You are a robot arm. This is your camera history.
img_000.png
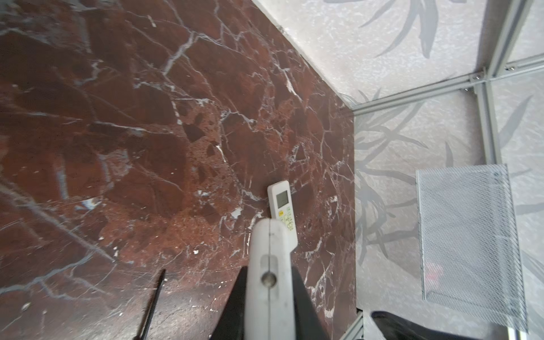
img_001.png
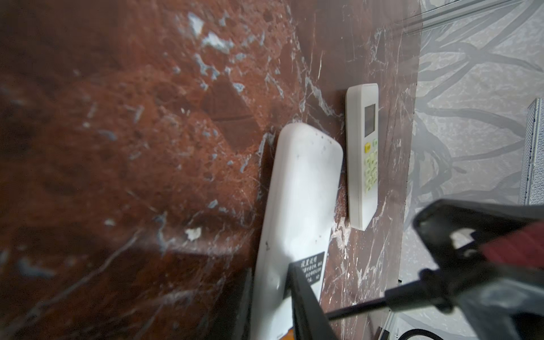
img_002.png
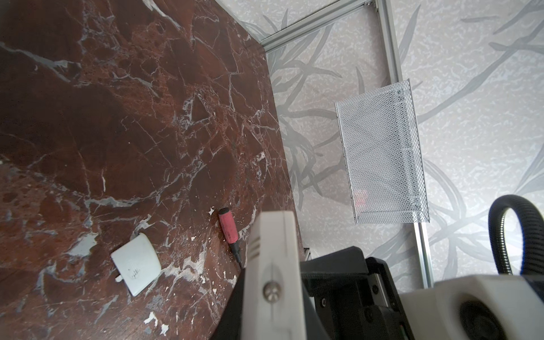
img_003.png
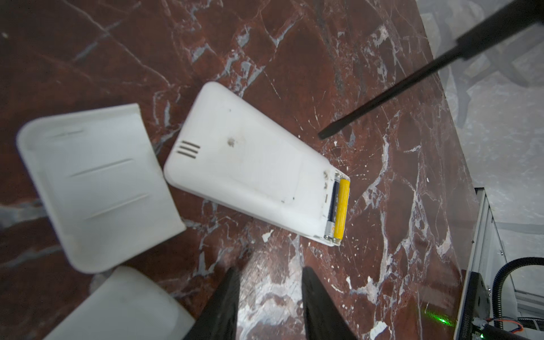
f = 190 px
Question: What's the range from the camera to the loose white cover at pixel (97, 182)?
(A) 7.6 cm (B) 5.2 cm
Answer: A

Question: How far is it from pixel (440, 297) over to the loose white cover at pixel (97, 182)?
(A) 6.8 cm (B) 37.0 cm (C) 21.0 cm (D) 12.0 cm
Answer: B

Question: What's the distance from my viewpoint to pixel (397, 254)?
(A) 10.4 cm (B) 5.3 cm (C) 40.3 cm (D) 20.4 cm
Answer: D

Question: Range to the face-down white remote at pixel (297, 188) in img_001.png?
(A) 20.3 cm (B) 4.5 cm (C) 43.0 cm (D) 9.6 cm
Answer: D

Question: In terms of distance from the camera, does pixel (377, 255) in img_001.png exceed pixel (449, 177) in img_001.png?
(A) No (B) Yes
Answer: A

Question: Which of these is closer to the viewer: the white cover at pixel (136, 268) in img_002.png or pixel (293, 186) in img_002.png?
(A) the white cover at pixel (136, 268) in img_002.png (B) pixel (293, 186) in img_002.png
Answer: A

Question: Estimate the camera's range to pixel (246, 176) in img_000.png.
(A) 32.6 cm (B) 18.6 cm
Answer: A

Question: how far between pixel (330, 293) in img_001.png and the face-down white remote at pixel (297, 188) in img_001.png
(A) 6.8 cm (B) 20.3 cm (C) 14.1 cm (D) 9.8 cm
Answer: C

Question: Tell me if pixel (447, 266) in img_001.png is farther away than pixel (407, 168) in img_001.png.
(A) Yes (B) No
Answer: B

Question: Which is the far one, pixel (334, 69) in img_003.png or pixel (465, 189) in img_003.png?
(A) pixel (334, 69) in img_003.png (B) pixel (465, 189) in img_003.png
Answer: B

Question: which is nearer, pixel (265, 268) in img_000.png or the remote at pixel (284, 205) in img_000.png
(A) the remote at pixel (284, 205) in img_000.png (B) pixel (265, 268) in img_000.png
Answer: B

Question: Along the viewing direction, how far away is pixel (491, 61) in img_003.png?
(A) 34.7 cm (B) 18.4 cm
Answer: A

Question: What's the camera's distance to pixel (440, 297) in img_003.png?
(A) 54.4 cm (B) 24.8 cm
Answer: B

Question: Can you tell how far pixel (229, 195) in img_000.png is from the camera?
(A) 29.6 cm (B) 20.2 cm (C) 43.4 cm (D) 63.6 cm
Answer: A

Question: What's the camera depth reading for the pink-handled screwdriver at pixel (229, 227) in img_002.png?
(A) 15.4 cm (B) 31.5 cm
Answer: B

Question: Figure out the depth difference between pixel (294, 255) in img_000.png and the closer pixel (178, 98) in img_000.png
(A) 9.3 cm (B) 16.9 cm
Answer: B

